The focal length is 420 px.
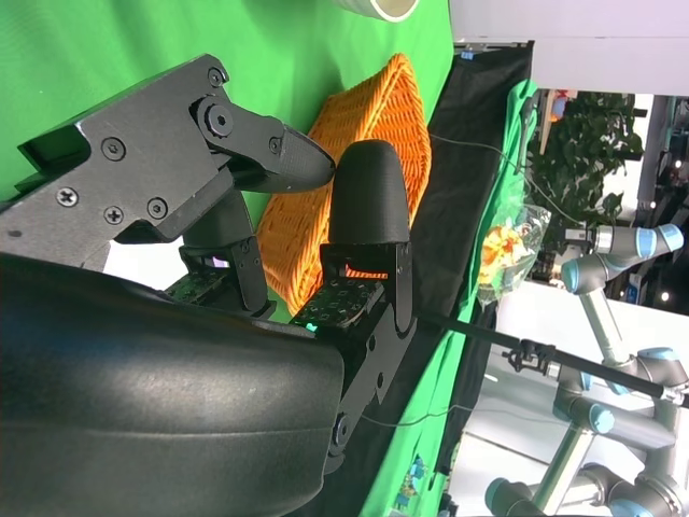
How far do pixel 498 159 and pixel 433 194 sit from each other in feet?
0.611

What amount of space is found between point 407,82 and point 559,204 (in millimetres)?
4348

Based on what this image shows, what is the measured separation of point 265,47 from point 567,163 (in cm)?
458.1

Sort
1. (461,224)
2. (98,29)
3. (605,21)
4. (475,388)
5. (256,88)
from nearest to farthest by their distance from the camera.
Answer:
(98,29)
(256,88)
(461,224)
(475,388)
(605,21)

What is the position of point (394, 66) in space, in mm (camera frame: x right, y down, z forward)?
(43, -183, 400)

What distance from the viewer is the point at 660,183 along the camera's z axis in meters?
5.479

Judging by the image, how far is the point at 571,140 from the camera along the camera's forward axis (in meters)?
4.240

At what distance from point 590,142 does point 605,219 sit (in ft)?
2.628

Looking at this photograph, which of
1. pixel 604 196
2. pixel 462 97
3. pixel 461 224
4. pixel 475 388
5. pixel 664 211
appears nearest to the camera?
pixel 461 224

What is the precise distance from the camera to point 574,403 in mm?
1337

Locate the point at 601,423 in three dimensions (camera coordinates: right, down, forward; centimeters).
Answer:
(76.0, 50.5, 125.4)

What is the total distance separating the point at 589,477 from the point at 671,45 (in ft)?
7.130

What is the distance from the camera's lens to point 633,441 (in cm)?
145.1

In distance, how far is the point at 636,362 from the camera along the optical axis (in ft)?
4.910

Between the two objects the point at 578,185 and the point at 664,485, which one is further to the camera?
the point at 578,185

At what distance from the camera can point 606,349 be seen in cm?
152.3

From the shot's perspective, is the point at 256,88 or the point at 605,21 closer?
the point at 256,88

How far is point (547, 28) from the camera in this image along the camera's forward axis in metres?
2.343

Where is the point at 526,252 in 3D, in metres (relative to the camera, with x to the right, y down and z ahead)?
(0.449, -0.012, 1.059)

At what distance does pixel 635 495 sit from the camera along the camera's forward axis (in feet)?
4.448

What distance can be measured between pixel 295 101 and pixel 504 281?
2.727ft

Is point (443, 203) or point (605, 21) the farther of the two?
point (605, 21)

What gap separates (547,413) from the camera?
157.3 centimetres
